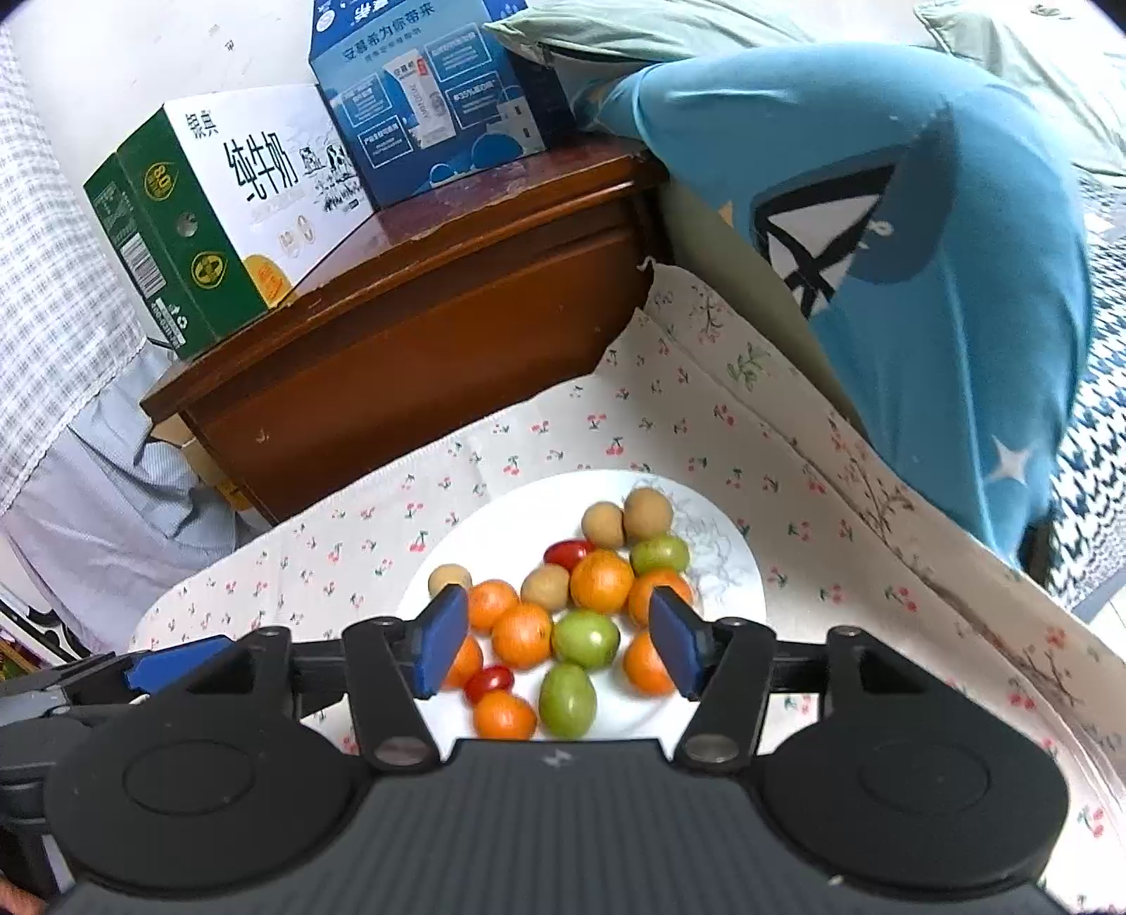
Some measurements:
The span of the orange @ (599,579) from edge to edge is 3 centimetres.
Relative to the camera, the orange @ (599,579) sits at a depth of 25 centimetres.
Checking the white plate against the cherry tomato @ (490,678), the farther from the camera turns out to be the white plate.
